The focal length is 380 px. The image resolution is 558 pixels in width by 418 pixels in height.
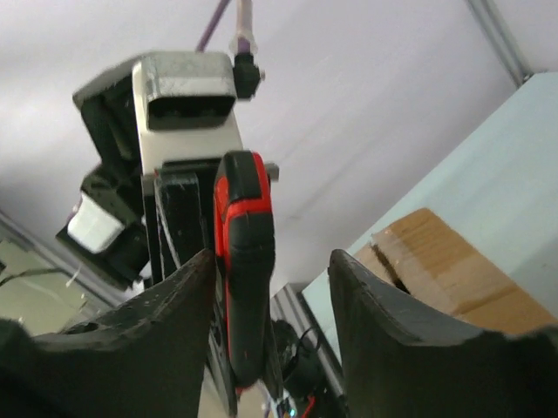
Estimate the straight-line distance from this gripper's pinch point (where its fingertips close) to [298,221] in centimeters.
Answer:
72.9

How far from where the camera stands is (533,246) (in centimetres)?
52.5

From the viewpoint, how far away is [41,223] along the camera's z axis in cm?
76.7

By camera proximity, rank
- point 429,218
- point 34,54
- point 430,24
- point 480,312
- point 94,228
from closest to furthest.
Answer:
1. point 480,312
2. point 429,218
3. point 94,228
4. point 34,54
5. point 430,24

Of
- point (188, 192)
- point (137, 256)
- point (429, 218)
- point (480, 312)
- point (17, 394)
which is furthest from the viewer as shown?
point (137, 256)

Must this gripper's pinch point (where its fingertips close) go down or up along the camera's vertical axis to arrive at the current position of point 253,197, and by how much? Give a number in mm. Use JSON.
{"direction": "up", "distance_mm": 22}

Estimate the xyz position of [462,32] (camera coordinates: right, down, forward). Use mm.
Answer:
(403, -388, 823)

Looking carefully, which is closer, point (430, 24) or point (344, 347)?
point (344, 347)

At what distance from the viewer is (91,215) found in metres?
0.419

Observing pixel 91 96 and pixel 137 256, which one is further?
pixel 137 256

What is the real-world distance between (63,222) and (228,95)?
0.736 meters

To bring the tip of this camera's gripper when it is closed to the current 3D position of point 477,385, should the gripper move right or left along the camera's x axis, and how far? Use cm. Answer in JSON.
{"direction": "right", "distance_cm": 2.6}

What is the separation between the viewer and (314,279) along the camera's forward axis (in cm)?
92.6

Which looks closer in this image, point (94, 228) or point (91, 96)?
point (91, 96)

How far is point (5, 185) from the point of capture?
0.734 m

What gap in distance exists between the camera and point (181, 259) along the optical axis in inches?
7.69

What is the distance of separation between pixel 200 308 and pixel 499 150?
77.0 centimetres

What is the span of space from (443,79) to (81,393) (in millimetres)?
943

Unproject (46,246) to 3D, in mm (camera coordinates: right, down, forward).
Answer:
(-489, 80, 775)

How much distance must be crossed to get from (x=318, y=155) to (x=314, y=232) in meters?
0.182

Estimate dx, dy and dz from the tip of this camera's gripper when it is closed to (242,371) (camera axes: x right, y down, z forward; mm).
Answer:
(-14, 56, 21)

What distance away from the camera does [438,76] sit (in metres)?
0.841

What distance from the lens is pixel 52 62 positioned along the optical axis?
2.263 ft

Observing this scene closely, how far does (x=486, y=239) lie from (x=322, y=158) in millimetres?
378

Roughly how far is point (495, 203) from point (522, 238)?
101 millimetres

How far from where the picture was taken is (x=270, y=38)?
75.1 centimetres

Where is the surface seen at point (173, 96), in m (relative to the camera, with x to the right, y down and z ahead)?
(-0.049, -0.053, 0.174)
